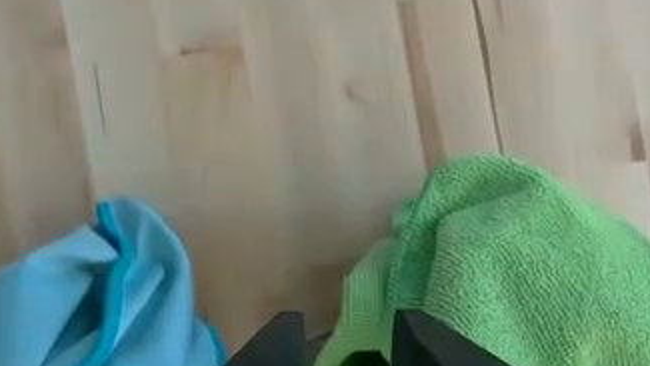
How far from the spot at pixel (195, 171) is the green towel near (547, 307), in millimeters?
Approximately 194 mm.
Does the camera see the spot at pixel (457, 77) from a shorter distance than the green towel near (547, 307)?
Nope
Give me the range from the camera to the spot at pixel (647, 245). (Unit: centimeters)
Close to 26.0 cm.
